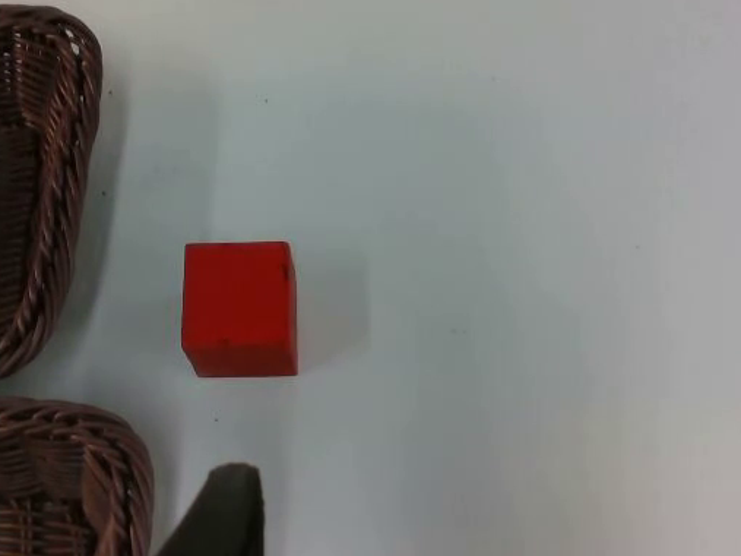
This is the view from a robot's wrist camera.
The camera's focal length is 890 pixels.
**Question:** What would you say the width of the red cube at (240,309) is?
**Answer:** That'd be about 5.0 cm.

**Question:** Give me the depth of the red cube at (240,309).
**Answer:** Estimated at 39.0 cm.

